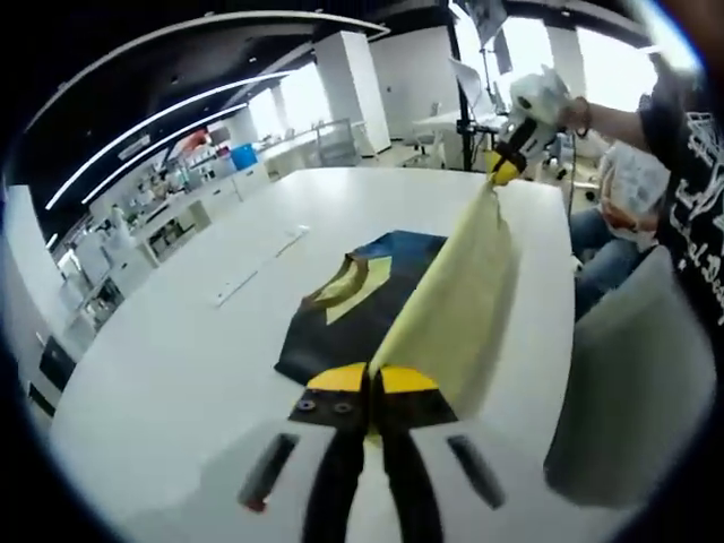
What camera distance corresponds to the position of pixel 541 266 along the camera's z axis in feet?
1.07

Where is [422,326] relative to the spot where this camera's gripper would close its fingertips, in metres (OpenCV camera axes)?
(0.035, -0.014, 0.018)

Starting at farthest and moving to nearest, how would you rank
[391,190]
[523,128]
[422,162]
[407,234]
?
1. [422,162]
2. [391,190]
3. [407,234]
4. [523,128]

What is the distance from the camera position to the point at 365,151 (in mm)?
3884

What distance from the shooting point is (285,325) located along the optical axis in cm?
35.2

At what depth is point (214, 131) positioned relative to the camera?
381.9 centimetres

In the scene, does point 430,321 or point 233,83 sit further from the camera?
point 233,83

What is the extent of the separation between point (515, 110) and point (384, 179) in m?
0.55

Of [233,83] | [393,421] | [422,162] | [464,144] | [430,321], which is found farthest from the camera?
[233,83]

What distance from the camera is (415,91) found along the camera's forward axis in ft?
12.99

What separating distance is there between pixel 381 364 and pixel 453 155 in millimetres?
3000

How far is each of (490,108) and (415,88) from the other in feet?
14.56

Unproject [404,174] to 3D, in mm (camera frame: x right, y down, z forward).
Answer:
(114, -313, 759)

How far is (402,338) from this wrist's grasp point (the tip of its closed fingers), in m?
0.02

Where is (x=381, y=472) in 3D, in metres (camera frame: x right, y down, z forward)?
(0.011, 0.201, 0.171)

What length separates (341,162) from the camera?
2.70m

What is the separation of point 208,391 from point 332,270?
305mm

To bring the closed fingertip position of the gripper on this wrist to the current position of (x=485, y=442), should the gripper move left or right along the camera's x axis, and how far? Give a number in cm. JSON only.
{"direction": "right", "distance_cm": 3.6}

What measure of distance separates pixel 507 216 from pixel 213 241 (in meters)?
0.89

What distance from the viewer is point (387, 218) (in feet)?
1.77

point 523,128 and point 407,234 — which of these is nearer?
point 523,128

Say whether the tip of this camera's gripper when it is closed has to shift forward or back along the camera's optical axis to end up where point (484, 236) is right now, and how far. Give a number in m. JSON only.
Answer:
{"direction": "forward", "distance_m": 0.129}

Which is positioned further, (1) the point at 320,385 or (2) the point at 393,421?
(1) the point at 320,385

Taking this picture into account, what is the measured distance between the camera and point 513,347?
242 mm

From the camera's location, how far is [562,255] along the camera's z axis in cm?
33.0

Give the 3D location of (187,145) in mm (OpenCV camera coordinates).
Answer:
(-4950, -3310, 4411)

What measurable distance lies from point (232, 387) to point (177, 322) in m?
0.28
